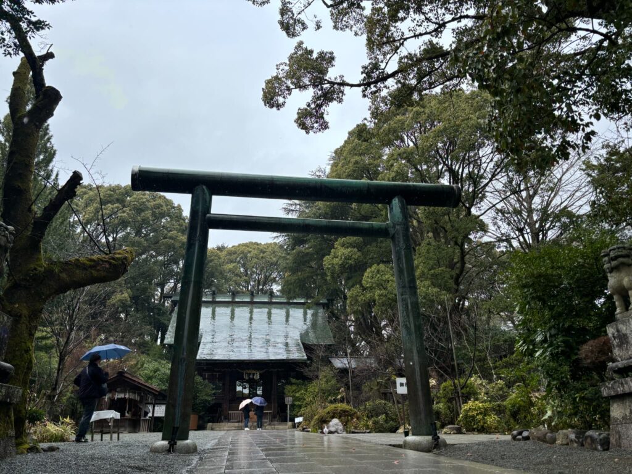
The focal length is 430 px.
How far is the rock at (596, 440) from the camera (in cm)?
448.0
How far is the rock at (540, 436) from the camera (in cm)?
575.4
